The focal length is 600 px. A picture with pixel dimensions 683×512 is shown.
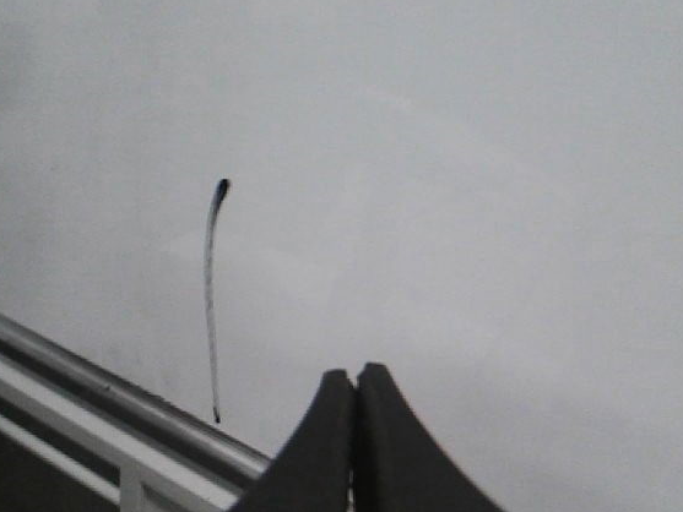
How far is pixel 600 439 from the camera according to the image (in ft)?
0.86

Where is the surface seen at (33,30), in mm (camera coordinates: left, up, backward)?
(177, 131, -354)

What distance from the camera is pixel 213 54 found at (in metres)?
0.30

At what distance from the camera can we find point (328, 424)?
90 mm

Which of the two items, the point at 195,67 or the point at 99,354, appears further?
the point at 99,354

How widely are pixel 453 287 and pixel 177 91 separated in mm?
175

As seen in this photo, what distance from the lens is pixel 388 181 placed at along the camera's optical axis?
27.4cm

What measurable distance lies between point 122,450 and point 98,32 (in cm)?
27.8

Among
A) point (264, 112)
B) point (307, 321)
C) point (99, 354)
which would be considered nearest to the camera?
point (264, 112)

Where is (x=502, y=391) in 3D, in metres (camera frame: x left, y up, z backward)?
(-0.075, -0.063, -0.279)

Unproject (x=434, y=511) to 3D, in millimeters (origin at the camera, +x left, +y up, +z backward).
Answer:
(-11, -29, -69)

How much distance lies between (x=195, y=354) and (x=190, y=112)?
0.15 meters

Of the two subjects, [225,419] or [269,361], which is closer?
[269,361]

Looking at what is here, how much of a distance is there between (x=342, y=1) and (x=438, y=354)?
6.56 inches

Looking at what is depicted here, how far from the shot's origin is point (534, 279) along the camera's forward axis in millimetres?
255

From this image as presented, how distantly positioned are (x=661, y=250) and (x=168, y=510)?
374mm

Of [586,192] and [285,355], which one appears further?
[285,355]

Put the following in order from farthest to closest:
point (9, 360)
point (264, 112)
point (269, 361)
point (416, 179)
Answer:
point (9, 360) > point (269, 361) > point (264, 112) > point (416, 179)

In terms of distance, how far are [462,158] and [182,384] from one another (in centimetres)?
23.7

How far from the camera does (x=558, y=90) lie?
22.6 cm

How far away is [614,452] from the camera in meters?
0.26

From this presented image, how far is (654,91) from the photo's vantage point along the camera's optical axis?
21.1 cm

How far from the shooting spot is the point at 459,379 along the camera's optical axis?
0.29 m
